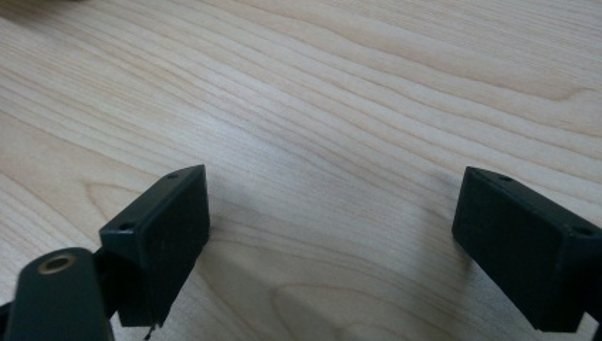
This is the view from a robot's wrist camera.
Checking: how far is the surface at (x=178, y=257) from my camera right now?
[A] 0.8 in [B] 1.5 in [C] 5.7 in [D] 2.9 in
D
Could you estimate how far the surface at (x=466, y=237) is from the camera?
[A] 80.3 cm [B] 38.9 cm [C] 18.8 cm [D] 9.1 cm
D
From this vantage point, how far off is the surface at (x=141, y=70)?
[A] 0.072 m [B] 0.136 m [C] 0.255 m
B
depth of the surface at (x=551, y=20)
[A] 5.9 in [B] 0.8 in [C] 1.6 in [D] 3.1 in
A
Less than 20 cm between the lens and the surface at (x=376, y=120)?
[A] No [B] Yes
B
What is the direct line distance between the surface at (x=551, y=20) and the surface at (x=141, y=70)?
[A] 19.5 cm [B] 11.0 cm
A
